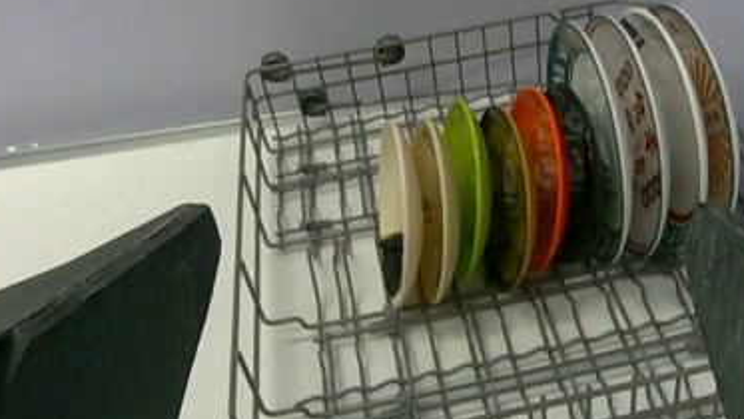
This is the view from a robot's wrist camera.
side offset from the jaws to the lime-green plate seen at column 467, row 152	1.4cm right
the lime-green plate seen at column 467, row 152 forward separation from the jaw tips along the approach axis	28.5cm
